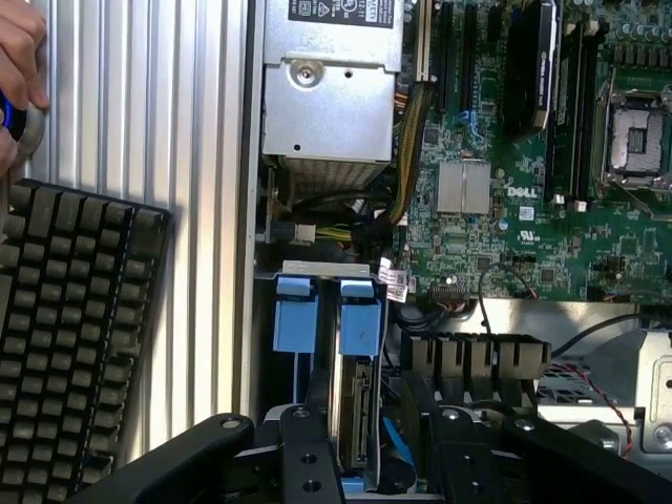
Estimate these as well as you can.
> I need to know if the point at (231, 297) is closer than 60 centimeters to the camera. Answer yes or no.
yes
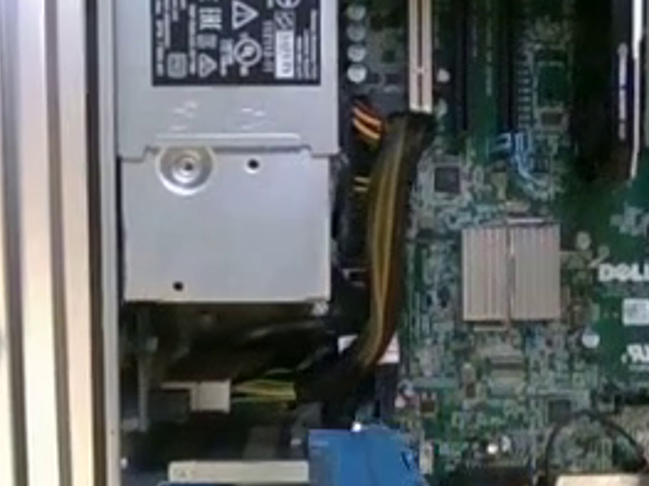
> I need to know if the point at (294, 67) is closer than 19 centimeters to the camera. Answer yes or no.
no
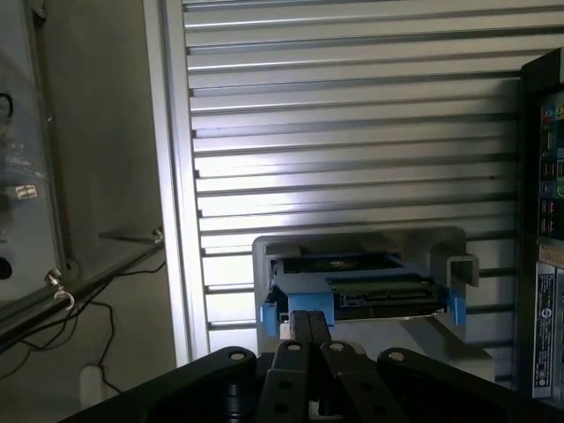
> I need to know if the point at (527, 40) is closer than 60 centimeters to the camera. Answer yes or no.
yes
